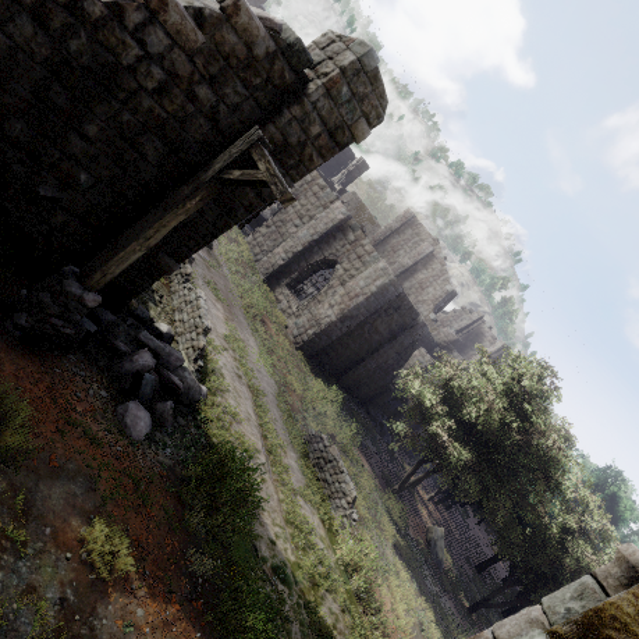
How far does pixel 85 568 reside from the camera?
5499 millimetres

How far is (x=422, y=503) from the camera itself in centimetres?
2818

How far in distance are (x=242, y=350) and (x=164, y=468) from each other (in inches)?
278

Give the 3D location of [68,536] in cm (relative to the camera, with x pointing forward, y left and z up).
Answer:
(560, 306, -269)

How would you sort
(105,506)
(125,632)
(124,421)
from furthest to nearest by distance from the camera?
1. (124,421)
2. (105,506)
3. (125,632)

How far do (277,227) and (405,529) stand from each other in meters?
17.2

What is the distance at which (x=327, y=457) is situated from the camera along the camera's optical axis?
13899 millimetres

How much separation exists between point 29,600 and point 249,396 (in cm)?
848

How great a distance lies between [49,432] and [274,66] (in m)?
6.64

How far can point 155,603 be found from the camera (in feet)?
19.6

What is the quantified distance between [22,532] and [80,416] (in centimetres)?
219

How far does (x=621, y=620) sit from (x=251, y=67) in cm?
866

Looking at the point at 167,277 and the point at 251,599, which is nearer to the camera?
the point at 251,599

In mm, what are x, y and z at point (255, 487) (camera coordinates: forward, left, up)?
(9190, 1291, -3513)

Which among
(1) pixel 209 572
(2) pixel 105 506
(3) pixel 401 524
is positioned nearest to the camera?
(2) pixel 105 506

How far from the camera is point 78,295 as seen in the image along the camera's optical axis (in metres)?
7.07

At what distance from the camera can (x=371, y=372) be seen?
26.5 metres

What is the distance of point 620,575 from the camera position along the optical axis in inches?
170

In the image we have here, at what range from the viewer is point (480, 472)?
1619 centimetres

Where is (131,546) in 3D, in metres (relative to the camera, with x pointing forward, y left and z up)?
(6.29, 2.60, -3.19)

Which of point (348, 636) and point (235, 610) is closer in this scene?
point (235, 610)

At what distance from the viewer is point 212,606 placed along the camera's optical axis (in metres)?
6.83

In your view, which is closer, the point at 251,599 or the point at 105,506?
the point at 105,506
